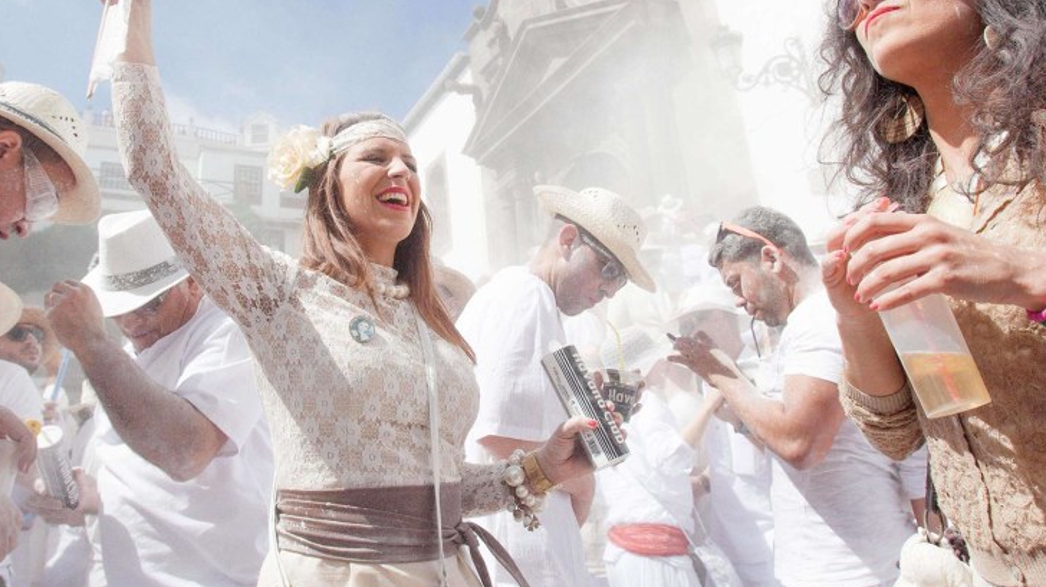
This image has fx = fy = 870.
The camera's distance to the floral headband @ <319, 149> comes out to 105.3 cm.
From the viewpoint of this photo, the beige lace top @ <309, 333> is 87.6 cm away.
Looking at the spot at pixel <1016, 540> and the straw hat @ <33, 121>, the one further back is the straw hat @ <33, 121>.
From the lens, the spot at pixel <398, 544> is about 81.2 cm away.
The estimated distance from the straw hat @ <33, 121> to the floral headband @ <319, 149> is 43.5 cm.
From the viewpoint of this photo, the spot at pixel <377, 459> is 83.6 cm away.
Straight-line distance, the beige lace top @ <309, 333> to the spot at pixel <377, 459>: 14.4 cm.
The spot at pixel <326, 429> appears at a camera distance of 84.4 cm.
